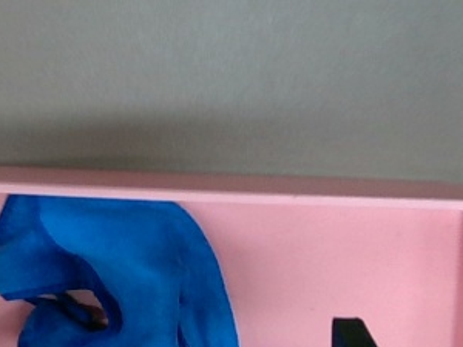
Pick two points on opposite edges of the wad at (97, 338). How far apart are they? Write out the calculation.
Real size ~ 11.7 cm
Endpoints: (19, 338), (236, 338)
Size in the image = 236 - 19 = 217 px
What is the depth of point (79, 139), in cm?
32.3
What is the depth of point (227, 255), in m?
0.33
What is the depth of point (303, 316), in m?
0.33
